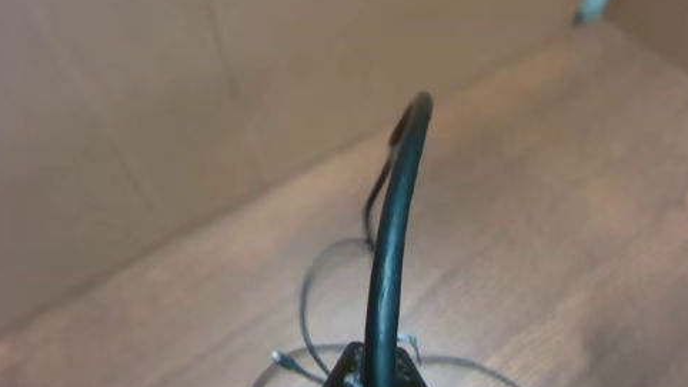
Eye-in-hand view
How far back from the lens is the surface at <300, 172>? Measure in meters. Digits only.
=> 0.716
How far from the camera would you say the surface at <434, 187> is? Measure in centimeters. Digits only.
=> 68.7
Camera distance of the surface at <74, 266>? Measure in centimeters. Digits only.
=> 59.3
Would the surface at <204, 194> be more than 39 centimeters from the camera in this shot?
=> Yes
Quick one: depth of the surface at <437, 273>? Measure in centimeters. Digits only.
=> 60.9
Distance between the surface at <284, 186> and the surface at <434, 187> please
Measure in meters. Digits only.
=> 0.224
